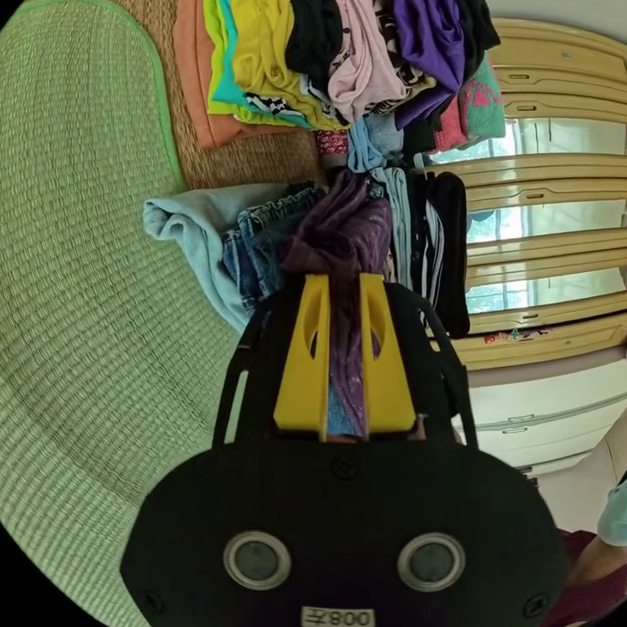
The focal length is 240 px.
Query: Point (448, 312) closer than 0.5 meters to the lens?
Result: no
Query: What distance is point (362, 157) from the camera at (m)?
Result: 0.604 meters
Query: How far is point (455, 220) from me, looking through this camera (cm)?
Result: 60.9 centimeters
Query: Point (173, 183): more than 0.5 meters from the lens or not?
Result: no
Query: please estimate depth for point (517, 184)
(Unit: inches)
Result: 37.4 inches
